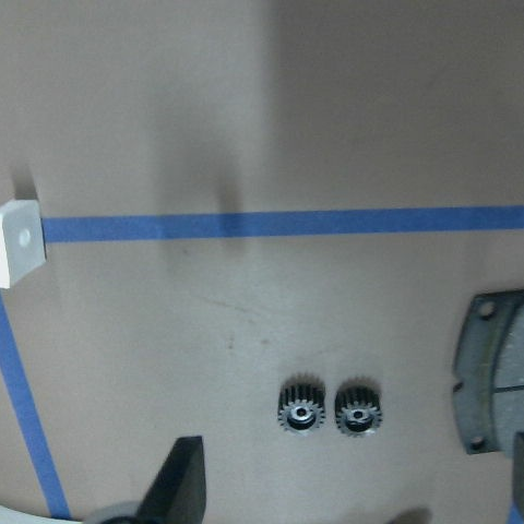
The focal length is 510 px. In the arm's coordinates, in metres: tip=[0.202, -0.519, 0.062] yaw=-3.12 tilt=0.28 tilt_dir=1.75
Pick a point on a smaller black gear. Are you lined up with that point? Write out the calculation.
Smaller black gear: at (358, 408)
Where the gripper would land: (337, 339)
Offset right in the image ~ 0.008 m
Offset up in the image ~ -0.031 m
Image right, in the arm's axes = (cos(yaw), sin(yaw)) = (cos(-3.12), sin(-3.12)) = (-1.000, -0.022)
Image up, in the arm's axes = (-sin(yaw), cos(yaw)) = (0.022, -1.000)
Move = offset right * image right + offset up * image up = 0.008 * (-1.000, -0.022) + (-0.031) * (0.022, -1.000) = (-0.009, 0.031) m
New position = tip + move = (0.202, -0.519) + (-0.009, 0.031) = (0.193, -0.488) m
Length of the move = sqrt((-0.009)**2 + 0.031**2) = 0.032 m
Lined up (within 0.02 m)? 0.032 >= 0.02, so no
